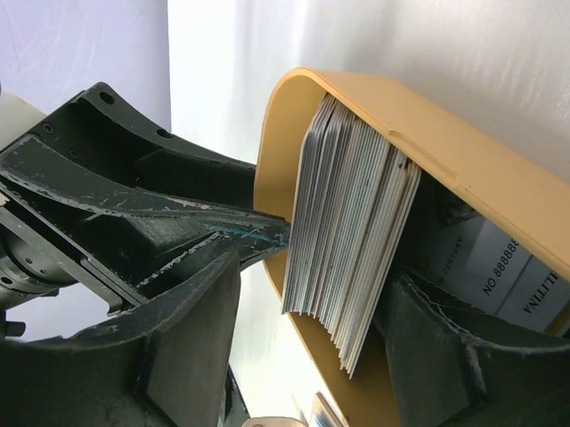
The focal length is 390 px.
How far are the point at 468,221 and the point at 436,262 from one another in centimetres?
2.2

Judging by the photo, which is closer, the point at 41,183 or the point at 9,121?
the point at 41,183

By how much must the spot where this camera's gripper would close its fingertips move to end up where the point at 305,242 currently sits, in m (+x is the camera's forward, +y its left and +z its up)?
(0.003, 0.000, 0.006)

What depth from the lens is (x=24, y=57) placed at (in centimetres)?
57.0

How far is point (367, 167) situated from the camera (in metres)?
0.12

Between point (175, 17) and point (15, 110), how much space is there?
404 millimetres

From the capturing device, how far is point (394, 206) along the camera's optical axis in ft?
0.36

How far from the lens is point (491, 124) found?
0.380 feet

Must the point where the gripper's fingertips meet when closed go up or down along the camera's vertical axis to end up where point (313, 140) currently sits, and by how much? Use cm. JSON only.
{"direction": "up", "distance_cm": 4.3}

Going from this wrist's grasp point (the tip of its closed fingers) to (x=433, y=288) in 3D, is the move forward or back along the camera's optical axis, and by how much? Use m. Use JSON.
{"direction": "back", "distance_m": 0.050}

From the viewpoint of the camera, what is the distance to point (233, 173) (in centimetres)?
20.2

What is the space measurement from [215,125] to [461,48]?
1.045 feet

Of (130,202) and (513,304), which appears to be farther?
(130,202)

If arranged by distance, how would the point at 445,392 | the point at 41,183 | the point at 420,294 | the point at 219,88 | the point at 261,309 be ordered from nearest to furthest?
1. the point at 445,392
2. the point at 420,294
3. the point at 41,183
4. the point at 261,309
5. the point at 219,88

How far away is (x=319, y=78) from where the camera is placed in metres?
0.13

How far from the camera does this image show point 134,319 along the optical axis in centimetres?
8.4

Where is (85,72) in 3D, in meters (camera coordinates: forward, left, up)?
(0.606, 0.304, 0.215)

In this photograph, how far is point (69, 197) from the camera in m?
0.16

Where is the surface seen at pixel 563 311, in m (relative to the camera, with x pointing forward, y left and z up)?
(0.096, -0.074, -0.026)

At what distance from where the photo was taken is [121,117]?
199 mm

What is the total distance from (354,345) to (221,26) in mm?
321

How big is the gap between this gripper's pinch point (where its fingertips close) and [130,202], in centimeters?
7.9

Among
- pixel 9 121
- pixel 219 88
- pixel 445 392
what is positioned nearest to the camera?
pixel 445 392

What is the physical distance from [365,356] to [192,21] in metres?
0.43

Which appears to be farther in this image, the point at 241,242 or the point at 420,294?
the point at 241,242

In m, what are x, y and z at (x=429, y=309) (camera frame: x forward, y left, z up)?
(0.086, -0.033, -0.022)

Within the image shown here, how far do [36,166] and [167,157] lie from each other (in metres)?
0.06
